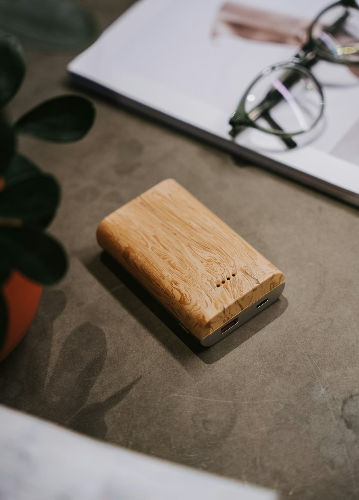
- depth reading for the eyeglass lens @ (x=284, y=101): 17.2 inches.
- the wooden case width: 2.1 inches.
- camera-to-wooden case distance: 14.0 inches.
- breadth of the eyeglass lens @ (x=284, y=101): 1.9 inches.
